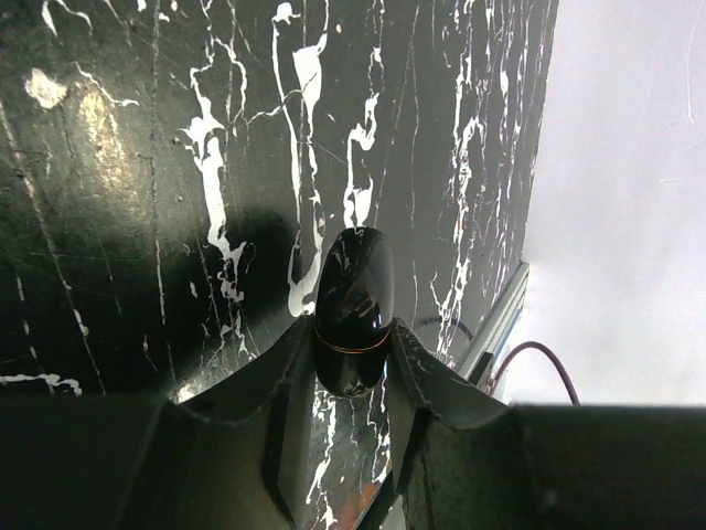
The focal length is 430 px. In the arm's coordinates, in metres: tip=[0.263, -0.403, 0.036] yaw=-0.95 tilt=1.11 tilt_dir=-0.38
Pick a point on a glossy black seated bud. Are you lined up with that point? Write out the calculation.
Glossy black seated bud: pixel (356, 286)
Where the gripper would land, going straight down: (294, 308)
Error right in the image ≈ -0.013 m (measured parallel to the ground, though from here the point appears right of the landing spot)
Error up in the image ≈ 0.022 m
Image right, in the arm's axes = (cos(yaw), sin(yaw)) = (cos(-0.95), sin(-0.95)) = (0.582, -0.813)
Image up, in the arm's axes = (-sin(yaw), cos(yaw)) = (0.813, 0.582)
Move = error right * image right + error up * image up = -0.013 * (0.582, -0.813) + 0.022 * (0.813, 0.582) = (0.010, 0.023) m
Target = tip + move = (0.263, -0.403) + (0.010, 0.023) = (0.273, -0.380) m
Length of the move = sqrt(0.010^2 + 0.023^2) = 0.025 m
Lined up (within 0.02 m)? 0.025 >= 0.02, so no
